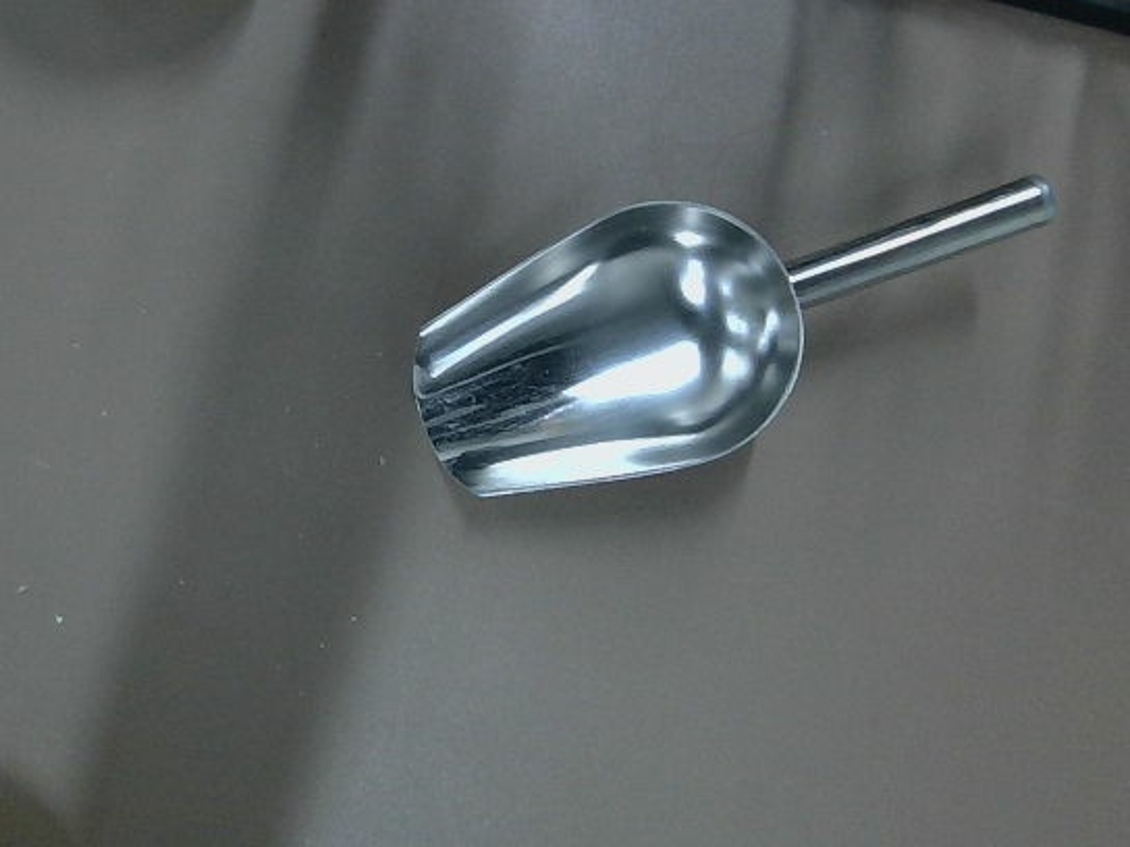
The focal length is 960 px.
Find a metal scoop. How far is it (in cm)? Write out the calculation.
Position in the image: (638, 349)
Edge pixels: (685, 203), (784, 402)
Span in pixels = √((784 − 685)² + (402 − 203)²) = 222 px
Real span ≈ 8.0 cm
Depth = focal length × real span ÷ span in pixels = 960 × 8.0 ÷ 222 = 34.6 cm
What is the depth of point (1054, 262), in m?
0.389
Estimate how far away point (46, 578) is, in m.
0.386
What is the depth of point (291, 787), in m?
0.376
